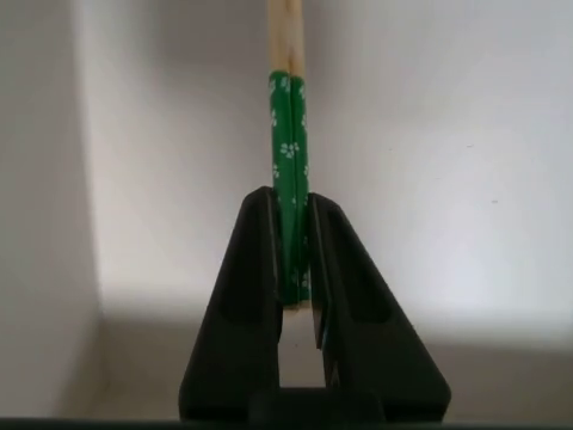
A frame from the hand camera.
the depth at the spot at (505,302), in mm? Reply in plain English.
The depth of the spot at (505,302) is 243 mm.
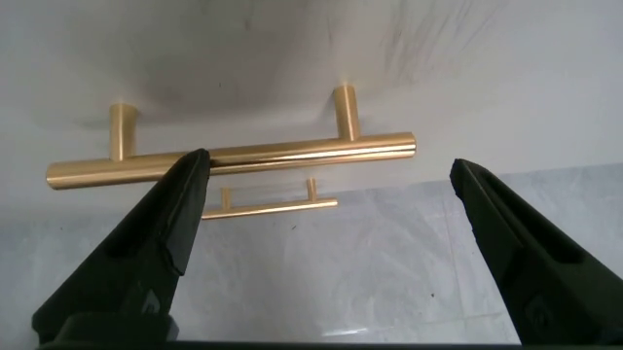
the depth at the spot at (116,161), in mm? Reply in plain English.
The depth of the spot at (116,161) is 154 mm.
